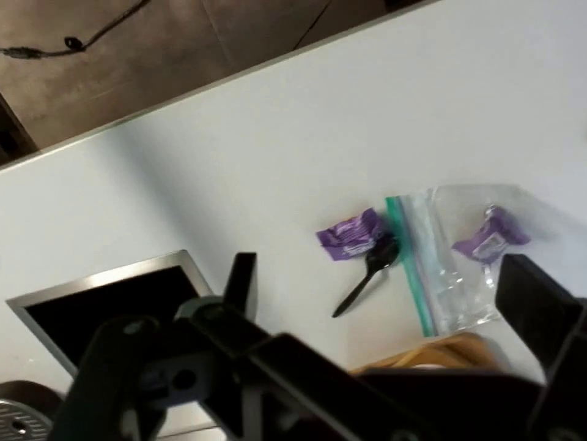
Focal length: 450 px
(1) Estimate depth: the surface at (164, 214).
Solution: About 493 millimeters.
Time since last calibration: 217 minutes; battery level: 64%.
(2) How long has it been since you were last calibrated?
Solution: It has been 217 minutes since I was last calibrated.
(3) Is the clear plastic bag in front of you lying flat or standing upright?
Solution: The clear plastic bag is lying flat on the white surface.
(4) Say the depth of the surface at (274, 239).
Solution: About 492 millimeters.
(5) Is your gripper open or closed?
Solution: Open
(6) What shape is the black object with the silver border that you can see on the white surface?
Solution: Rectangular
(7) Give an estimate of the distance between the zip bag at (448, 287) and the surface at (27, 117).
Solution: About 1468 millimeters.
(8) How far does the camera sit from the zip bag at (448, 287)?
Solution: About 490 millimeters.
